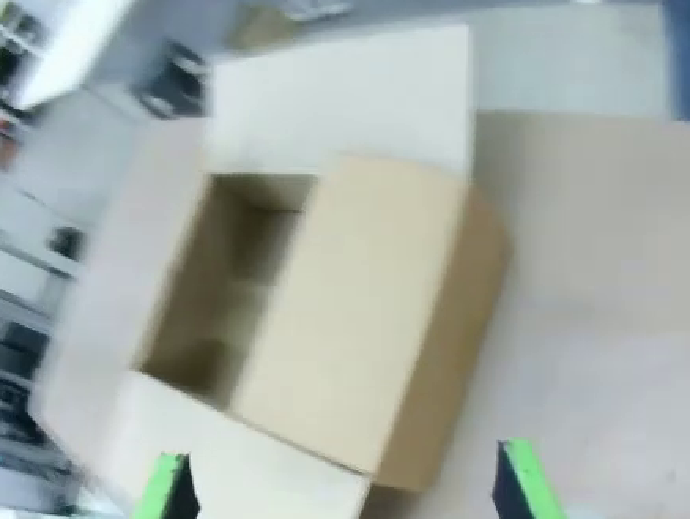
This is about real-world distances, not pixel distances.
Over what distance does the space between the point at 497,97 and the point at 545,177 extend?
134.2 centimetres

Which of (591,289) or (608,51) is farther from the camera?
(608,51)

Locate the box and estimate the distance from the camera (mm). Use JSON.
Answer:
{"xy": [319, 317], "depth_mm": 437}

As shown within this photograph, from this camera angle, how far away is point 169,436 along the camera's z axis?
53.1cm

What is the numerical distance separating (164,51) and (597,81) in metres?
1.70

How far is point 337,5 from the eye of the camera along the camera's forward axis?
2.44 meters

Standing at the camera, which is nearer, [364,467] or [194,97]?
[364,467]

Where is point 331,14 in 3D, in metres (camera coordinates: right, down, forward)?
(-0.053, -1.133, 2.485)

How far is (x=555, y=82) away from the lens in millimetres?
1645

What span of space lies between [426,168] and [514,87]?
57.18 inches

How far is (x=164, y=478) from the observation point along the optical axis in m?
0.12

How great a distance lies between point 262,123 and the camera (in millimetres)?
601

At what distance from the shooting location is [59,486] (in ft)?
7.08

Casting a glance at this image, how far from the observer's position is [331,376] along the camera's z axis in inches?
16.45

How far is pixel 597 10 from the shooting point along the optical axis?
1.66 meters

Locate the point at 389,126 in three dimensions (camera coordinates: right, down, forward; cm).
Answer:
(4.0, -11.7, 49.3)

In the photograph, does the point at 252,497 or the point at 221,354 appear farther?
the point at 221,354

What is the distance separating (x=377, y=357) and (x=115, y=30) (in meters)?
1.54
